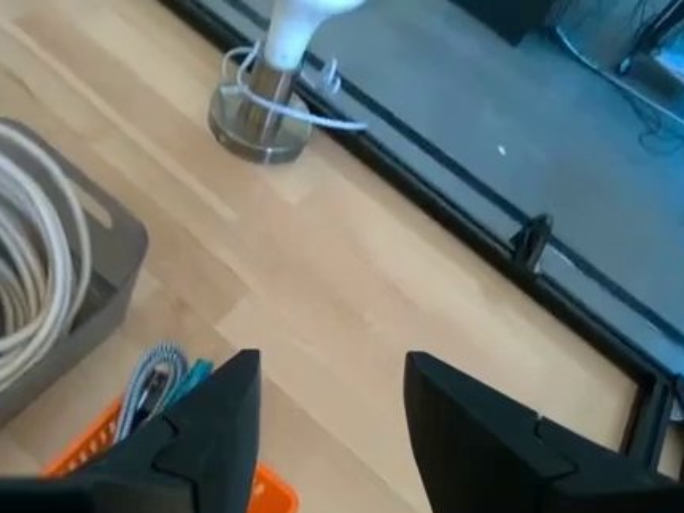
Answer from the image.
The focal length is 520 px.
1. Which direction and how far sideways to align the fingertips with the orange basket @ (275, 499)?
0.7 in left
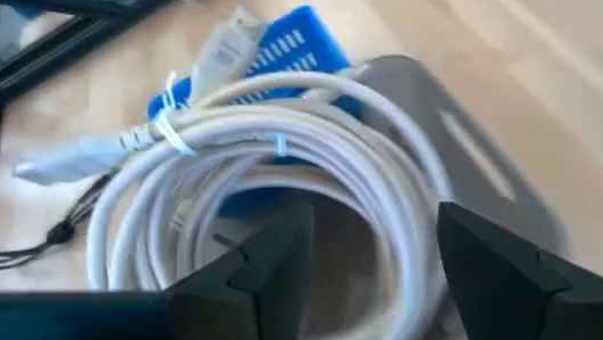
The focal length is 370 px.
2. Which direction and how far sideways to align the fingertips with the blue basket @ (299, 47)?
1.9 in left
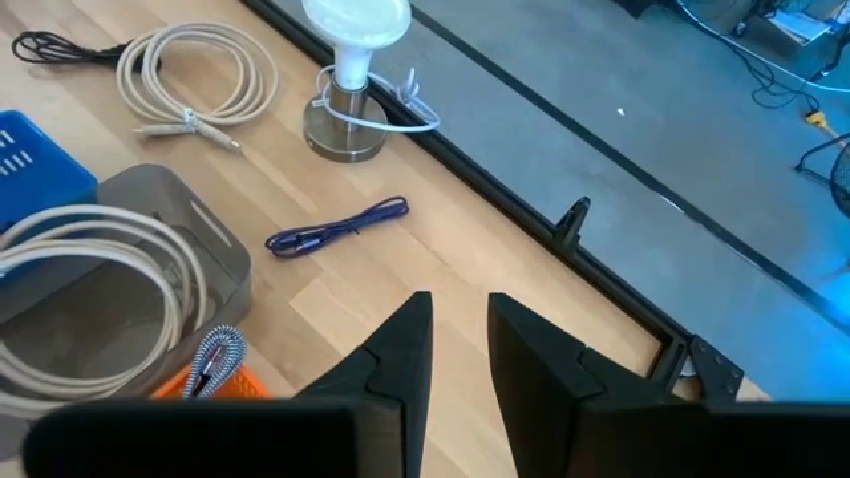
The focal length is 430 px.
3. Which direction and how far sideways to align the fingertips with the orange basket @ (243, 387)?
5.8 in left
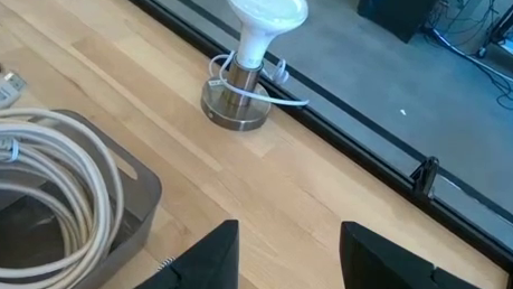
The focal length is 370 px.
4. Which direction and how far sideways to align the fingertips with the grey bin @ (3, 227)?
9.9 in left
